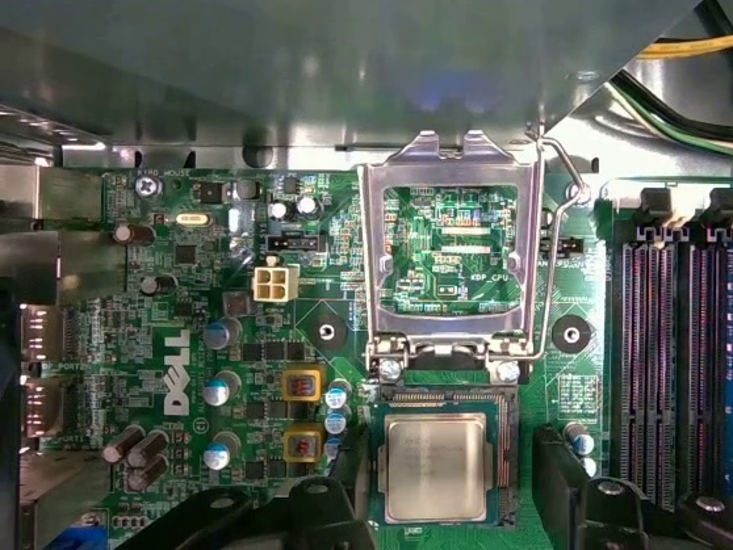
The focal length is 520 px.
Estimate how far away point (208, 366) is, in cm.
16.0
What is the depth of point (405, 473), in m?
0.153
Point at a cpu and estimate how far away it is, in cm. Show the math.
Location: (436, 467)
Endpoints: (434, 414), (436, 522)
Size in pixels = sqrt((436 - 434)^2 + (522 - 414)^2) = 108 px
Actual size: about 3.3 cm
Depth = focal length * actual size / size in pixels = 520 * 3.3 / 108 = 15.9 cm
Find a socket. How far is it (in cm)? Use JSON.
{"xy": [442, 401], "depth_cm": 15.5}
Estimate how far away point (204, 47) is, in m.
0.083
